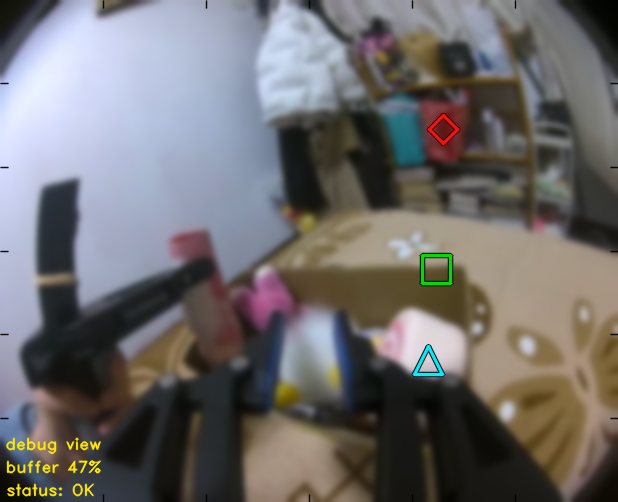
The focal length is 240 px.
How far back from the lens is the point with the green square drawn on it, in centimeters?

18.5cm

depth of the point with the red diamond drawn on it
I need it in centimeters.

72.2cm

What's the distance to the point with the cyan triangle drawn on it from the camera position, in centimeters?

11.9cm

